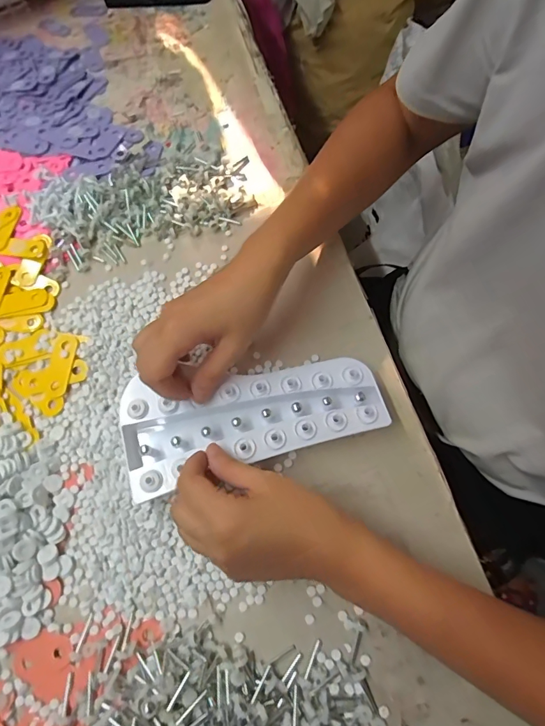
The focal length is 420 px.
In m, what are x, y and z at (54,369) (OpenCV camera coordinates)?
(-0.217, 0.006, 0.414)

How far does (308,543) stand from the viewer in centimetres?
28.0

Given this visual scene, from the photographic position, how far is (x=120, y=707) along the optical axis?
1.006 feet

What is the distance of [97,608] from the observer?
13.42 inches

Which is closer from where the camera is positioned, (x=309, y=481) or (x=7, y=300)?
(x=309, y=481)

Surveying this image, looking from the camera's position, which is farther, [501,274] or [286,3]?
[286,3]

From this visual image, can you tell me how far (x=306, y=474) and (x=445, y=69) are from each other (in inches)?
13.56

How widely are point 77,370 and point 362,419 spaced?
28.1cm

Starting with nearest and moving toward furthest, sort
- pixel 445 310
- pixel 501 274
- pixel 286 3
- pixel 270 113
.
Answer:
1. pixel 501 274
2. pixel 445 310
3. pixel 270 113
4. pixel 286 3

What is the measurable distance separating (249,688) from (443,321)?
1.109ft

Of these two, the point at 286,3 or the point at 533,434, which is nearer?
the point at 533,434

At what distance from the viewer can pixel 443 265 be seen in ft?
1.168

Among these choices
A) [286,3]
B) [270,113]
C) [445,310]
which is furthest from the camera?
[286,3]

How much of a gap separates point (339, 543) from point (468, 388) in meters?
0.186

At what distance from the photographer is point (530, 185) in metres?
0.266

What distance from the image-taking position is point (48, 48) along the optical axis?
60.6 centimetres

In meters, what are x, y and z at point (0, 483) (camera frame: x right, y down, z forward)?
(-0.233, 0.103, 0.356)

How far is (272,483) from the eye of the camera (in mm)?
302

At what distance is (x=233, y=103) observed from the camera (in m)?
0.548

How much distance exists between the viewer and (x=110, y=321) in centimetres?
43.6

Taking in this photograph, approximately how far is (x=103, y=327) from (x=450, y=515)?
1.233 ft

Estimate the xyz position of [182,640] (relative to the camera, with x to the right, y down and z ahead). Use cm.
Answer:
(-7.0, 21.7, 32.6)

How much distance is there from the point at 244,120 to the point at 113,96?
0.631 ft
